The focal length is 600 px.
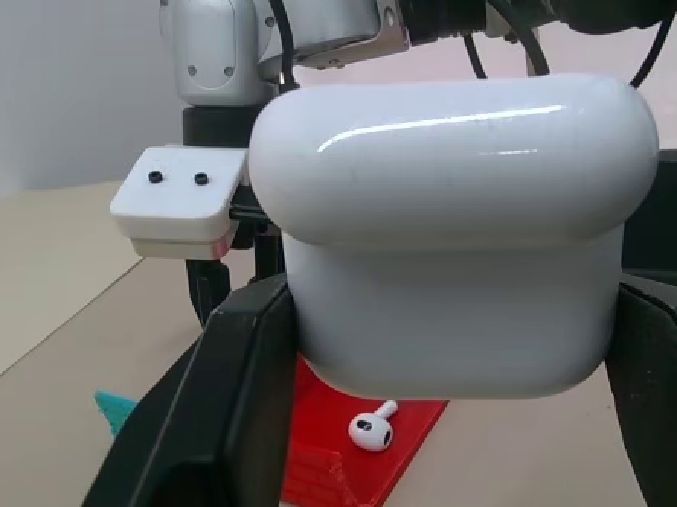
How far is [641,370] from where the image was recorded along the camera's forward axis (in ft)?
0.257

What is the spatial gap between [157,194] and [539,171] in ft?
0.667

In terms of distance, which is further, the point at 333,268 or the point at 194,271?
the point at 194,271

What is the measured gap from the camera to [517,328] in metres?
0.084

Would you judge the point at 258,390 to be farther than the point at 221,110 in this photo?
No

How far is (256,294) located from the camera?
89mm

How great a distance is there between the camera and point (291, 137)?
7.5cm

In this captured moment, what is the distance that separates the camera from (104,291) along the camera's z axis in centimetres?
48.8

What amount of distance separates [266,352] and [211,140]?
0.227 metres

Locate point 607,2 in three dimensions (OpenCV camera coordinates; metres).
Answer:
(0.120, -0.112, 0.257)

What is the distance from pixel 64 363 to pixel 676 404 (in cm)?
39.4

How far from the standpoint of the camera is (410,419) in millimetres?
262

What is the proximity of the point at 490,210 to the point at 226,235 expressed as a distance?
0.613 feet

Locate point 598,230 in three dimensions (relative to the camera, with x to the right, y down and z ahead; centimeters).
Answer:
(3.3, -0.3, 7.3)

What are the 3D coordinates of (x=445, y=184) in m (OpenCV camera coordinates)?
(0.013, -0.008, 0.071)

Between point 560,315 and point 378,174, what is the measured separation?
0.034 meters

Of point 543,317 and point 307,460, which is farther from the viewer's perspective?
point 307,460

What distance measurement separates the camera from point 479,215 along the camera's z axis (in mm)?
72

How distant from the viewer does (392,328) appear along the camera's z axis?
3.47 inches

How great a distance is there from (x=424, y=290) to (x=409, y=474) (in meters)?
0.171

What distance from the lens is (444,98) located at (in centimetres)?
7.3
